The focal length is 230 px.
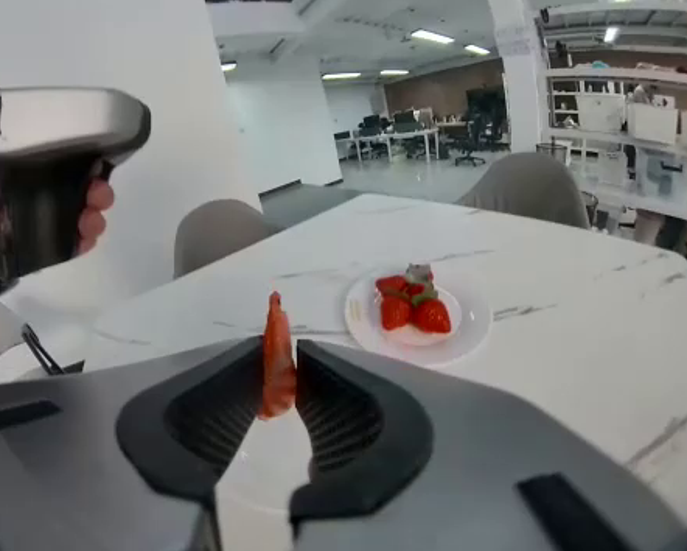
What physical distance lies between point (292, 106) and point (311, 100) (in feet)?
1.443

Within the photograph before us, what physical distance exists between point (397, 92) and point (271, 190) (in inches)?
180.84

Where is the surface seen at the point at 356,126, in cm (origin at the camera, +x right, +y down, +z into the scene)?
(48.4, -370.8, 524.5)

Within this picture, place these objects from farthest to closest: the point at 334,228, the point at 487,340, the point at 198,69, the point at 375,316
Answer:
the point at 198,69, the point at 334,228, the point at 375,316, the point at 487,340

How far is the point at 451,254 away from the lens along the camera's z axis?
13.63 inches

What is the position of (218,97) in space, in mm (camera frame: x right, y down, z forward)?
(-619, -920, 868)

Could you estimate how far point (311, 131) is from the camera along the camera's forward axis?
394.9cm

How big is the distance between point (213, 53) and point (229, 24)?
6.442 feet

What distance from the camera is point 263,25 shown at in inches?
68.60

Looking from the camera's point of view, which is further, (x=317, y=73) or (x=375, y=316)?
(x=317, y=73)

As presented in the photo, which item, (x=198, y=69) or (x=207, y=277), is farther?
(x=198, y=69)

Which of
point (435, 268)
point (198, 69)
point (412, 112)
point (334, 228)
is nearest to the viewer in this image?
point (435, 268)

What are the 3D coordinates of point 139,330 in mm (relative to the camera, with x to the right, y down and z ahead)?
(-295, 98, 268)

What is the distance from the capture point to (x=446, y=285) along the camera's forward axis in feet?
0.965

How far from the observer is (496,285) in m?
0.277

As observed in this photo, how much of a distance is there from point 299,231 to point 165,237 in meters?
0.905

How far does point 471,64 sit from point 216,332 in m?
7.767

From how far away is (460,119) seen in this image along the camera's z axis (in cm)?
544.7

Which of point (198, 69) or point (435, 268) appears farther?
point (198, 69)

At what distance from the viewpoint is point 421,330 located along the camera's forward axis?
0.239 meters

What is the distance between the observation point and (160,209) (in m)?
0.867

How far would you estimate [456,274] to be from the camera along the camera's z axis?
12.02 inches

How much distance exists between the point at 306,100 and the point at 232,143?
3661 mm
